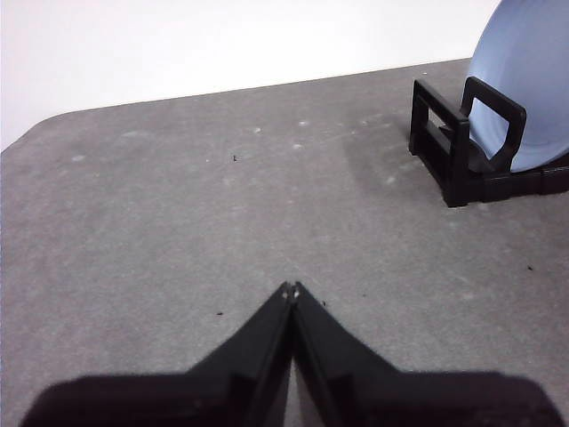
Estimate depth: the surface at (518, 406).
5.2 centimeters.
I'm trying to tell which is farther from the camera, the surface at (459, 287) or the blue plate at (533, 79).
The blue plate at (533, 79).
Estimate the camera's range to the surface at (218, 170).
44.9 centimeters.
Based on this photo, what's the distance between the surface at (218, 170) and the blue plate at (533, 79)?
32.9 centimeters.
